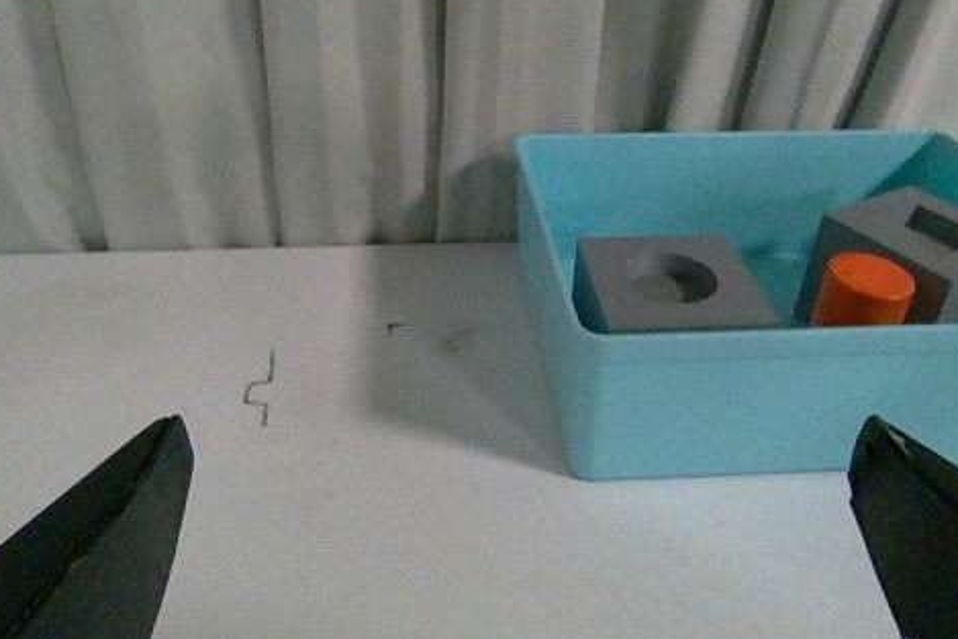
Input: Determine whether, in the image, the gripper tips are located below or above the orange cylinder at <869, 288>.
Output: The gripper tips appear below the orange cylinder at <869, 288> in the image.
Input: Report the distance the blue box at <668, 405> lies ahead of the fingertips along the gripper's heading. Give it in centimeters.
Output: Looks like 23.1 centimeters.
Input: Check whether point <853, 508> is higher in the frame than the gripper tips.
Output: No.
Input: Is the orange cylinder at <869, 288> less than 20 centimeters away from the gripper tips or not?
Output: No
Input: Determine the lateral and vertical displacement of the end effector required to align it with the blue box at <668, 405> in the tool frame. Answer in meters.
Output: Move 0.108 meters right and 0.194 meters down.
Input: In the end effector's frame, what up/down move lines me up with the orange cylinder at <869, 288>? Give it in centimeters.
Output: The gripper should go 16.9 centimeters down.
